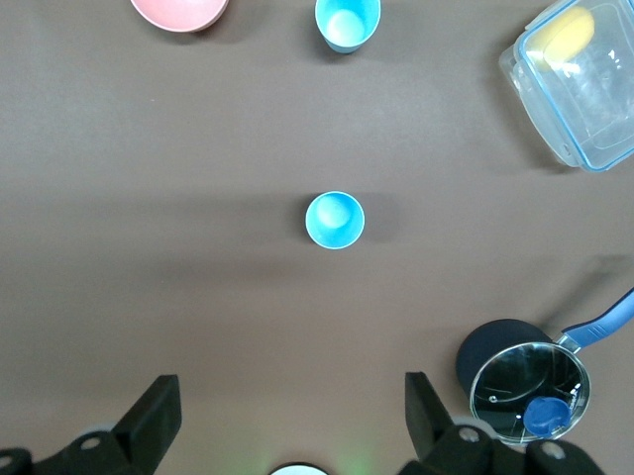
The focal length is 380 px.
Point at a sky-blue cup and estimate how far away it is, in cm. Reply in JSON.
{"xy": [334, 219], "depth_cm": 57.2}
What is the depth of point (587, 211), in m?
0.57
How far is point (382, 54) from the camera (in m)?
0.53
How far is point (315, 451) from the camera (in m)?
0.69
